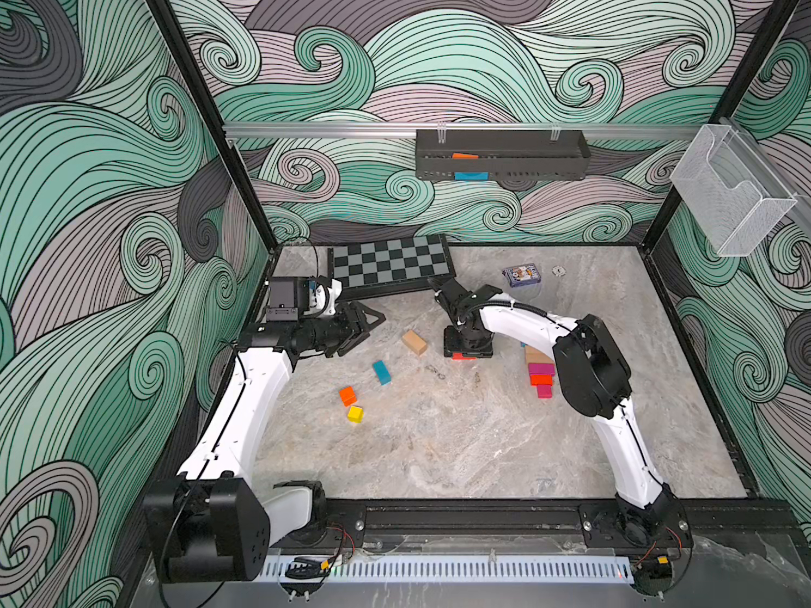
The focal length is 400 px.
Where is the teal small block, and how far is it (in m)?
(384, 375), 0.940 m
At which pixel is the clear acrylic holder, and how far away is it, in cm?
(729, 189), 79.5 cm
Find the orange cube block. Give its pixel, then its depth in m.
(347, 395), 0.896 m
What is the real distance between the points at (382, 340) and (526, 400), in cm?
38.4
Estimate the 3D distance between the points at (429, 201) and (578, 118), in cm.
45.3
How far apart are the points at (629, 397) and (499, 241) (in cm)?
72.6
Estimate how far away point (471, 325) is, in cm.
75.4
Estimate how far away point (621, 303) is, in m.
1.102
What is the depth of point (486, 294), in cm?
74.2
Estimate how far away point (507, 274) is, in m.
1.146
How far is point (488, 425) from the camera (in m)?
0.877
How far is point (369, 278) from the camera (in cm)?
110.1
